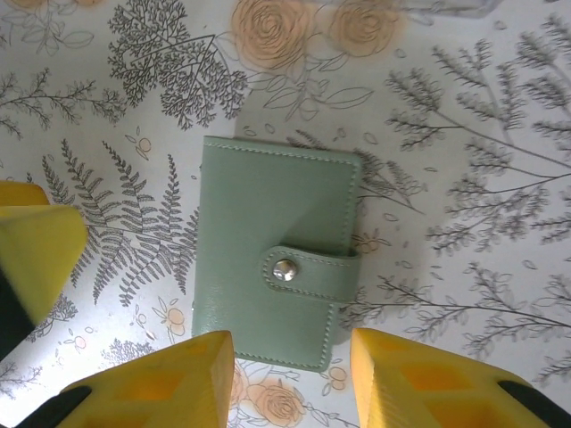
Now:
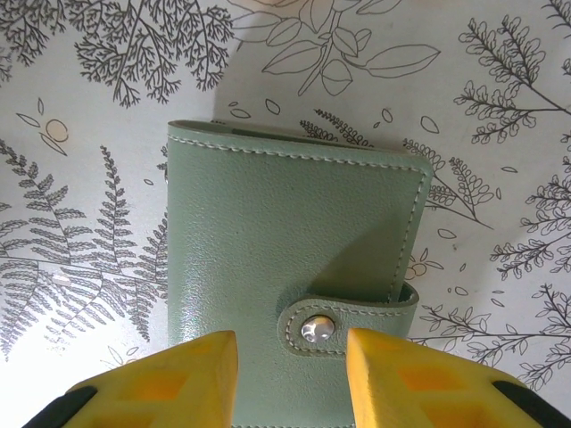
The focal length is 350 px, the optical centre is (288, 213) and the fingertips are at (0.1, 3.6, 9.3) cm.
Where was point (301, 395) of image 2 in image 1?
[278, 327]
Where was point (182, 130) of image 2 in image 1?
[210, 138]
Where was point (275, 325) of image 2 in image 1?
[258, 266]
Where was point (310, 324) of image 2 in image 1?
[280, 265]
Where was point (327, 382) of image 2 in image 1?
[294, 316]
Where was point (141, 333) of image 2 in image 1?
[180, 287]
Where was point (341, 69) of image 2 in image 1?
[311, 104]
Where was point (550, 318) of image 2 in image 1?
[481, 292]
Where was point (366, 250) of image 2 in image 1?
[319, 217]
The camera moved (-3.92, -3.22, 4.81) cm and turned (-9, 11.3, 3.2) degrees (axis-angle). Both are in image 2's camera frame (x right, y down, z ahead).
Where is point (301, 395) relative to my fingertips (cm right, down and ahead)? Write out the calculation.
Match in image 1: (278, 327)
Lens distortion: small
Without the rotation = (278, 327) rotated by (9, -11.3, -3.2) degrees = (214, 273)
Shift in y = 273 - 395 = -122 px
Pixels from centre = 273 - 213 = 60 px
Depth = (focal length * move down - pixels from centre * move ahead) / shift = (350 * (-3.22) - 60 * 4.81) / (-122) = (-1127 - 288.6) / (-122) = -1415.6 / (-122) = 11.6 cm
Right of the camera = (x - centre x) * depth / focal length = (301 - 288) * 11.6 / 350 = 0.4 cm
Down from the camera = (y - centre y) * depth / focal length = (395 - 213) * 11.6 / 350 = 6.0 cm
From the fingertips = (right, down, depth) - fingertips = (0.4, 6.0, 11.6) - (0.1, 3.6, 9.3) = (0.3, 2.4, 2.3) cm
Would the fingertips close on that exact spot? no
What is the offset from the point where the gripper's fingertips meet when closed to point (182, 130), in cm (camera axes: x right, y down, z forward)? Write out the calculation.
Match in image 1: (210, 138)
Lens distortion: small
Without the rotation = (210, 138) rotated by (9, -11.3, -3.2) degrees = (121, 77)
Shift in x = 121 - 182 = -61 px
Pixels from centre = 121 - 288 = -167 px
Depth = (focal length * move right - pixels from centre * move ahead) / shift = (350 * (-3.92) - (-167) * 4.81) / (-61) = (-1372 - (-803.27)) / (-61) = -568.73 / (-61) = 9.3 cm
Right of the camera = (x - centre x) * depth / focal length = (182 - 288) * 9.3 / 350 = -2.8 cm
Down from the camera = (y - centre y) * depth / focal length = (130 - 213) * 9.3 / 350 = -2.2 cm
From the fingertips = (right, down, depth) - fingertips = (-2.8, -2.2, 9.3) - (0.1, 3.6, 9.3) = (-2.9, -5.8, 0.0) cm
Would the fingertips close on that exact spot? no
